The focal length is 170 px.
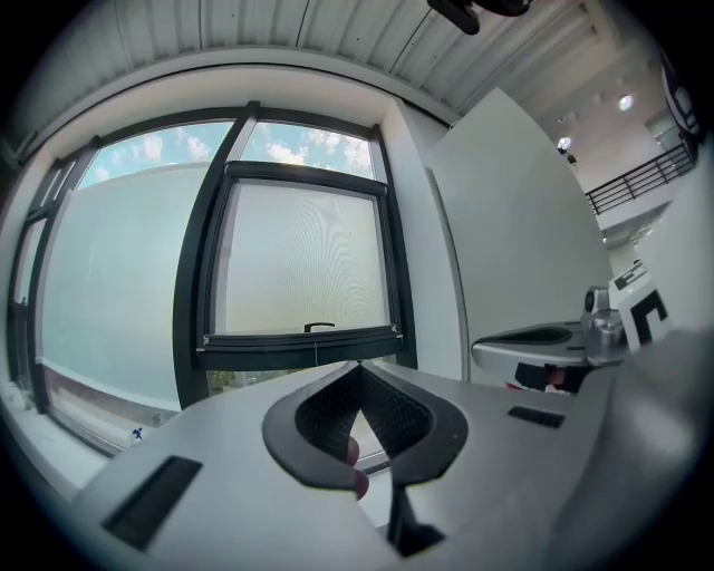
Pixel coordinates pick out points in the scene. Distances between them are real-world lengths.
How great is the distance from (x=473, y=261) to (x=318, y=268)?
2.015 feet

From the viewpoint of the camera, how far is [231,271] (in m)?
0.61

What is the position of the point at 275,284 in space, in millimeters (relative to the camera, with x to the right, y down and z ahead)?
(-346, 5, 672)

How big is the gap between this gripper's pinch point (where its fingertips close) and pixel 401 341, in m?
0.71

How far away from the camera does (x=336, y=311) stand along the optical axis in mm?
749

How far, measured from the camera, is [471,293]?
1.524ft

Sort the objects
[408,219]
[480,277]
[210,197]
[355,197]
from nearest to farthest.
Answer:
[480,277]
[210,197]
[408,219]
[355,197]

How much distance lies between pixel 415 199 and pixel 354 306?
591 mm

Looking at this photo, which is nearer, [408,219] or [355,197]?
[408,219]

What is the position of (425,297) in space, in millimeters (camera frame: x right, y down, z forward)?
(295, 58, 689)

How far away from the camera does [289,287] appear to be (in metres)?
0.69

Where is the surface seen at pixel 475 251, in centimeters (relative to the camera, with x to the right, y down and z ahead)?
(36.7, -9.9, 45.1)

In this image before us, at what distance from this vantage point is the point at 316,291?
73.3 centimetres

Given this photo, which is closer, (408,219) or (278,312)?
(278,312)

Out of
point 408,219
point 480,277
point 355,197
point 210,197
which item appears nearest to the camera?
point 480,277

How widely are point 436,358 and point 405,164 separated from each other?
3.168ft

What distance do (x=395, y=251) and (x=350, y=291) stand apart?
0.30 metres

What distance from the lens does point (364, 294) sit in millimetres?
816

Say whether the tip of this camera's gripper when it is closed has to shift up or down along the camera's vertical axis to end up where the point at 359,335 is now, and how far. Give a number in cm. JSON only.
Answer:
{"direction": "down", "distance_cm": 16.7}

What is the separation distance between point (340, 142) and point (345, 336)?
50.88 inches

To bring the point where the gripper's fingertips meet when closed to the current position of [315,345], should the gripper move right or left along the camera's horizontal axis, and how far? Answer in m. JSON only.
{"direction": "left", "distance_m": 0.167}

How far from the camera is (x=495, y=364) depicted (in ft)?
0.32

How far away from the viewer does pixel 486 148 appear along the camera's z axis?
361mm

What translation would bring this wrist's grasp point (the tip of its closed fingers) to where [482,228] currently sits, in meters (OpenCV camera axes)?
(0.370, -0.221, 0.314)

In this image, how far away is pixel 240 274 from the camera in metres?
0.62

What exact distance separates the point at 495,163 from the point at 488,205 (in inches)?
5.34
